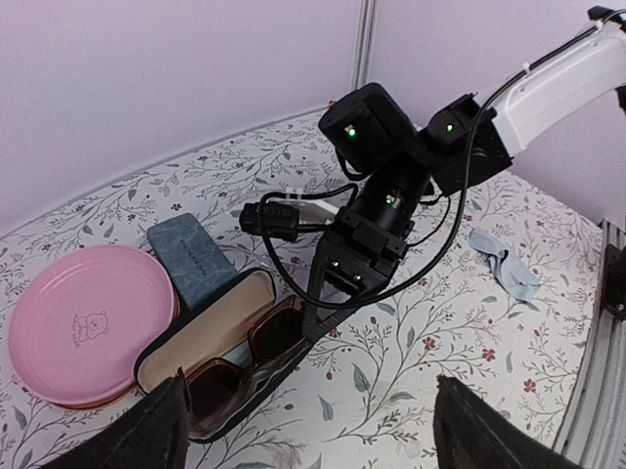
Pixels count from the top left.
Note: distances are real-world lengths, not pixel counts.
1. Report the point-to-point distance between the point at (288, 319) and the point at (413, 257).
About 20.8 cm.
2. Okay, the point at (396, 438) versus the point at (413, 257): which one's closer to the camera?
The point at (396, 438).
3. Can you estimate how far the point at (396, 438) is from the point at (460, 131)?
About 27.3 cm.
4. Can you tell how far the point at (31, 192) is from the camera?
About 42.0 cm.
5. Going by depth from the camera, is the point at (288, 319) the nearer one relative to the point at (460, 131)? (Y/N)
N.
6. Give me the depth of the point at (218, 234).
About 43.2 cm.
7. What's the as-the-crow-flies distance from the point at (218, 234) to the point at (558, 234)?
About 57.9 cm.
